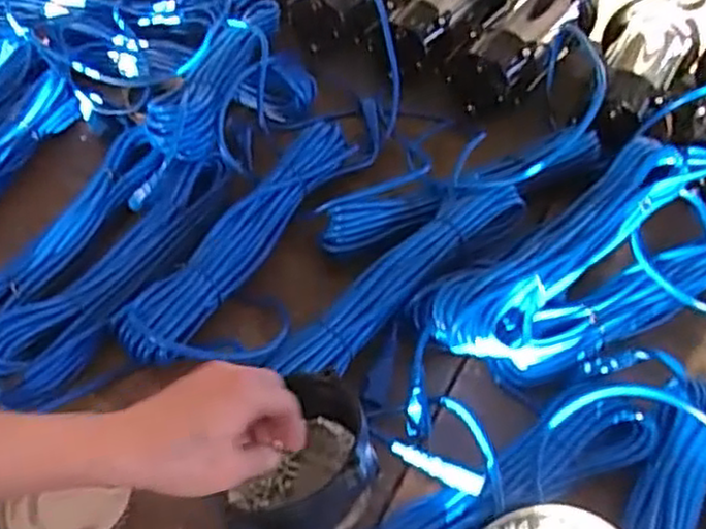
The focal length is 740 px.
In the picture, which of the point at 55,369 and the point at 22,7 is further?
the point at 22,7

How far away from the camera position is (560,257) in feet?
2.370

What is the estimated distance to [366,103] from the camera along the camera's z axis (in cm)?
91.2

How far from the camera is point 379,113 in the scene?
93.2cm

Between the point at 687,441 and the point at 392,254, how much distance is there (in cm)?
30.2

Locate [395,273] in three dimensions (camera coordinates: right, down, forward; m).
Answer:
(0.040, 0.009, 0.725)

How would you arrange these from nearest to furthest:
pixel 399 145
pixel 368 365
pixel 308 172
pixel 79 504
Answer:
pixel 79 504 → pixel 368 365 → pixel 308 172 → pixel 399 145

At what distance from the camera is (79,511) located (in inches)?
23.22

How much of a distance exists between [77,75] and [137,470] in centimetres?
64.4

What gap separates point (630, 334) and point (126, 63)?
0.702 meters

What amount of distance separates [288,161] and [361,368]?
9.75 inches

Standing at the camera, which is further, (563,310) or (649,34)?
(649,34)

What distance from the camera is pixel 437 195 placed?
0.808m

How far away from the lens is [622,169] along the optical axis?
2.653ft

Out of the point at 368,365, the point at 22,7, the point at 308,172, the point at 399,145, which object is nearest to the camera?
the point at 368,365

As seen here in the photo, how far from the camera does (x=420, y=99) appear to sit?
0.972 m

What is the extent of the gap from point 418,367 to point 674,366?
0.727 feet

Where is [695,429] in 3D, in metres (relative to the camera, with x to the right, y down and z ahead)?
(0.284, 0.138, 0.642)

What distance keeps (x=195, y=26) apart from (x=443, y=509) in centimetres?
73.0

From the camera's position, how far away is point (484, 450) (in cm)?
60.0

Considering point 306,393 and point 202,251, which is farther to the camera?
point 202,251

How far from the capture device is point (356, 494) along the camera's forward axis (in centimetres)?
54.7

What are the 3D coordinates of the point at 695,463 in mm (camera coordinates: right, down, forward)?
(280, 164, 632)
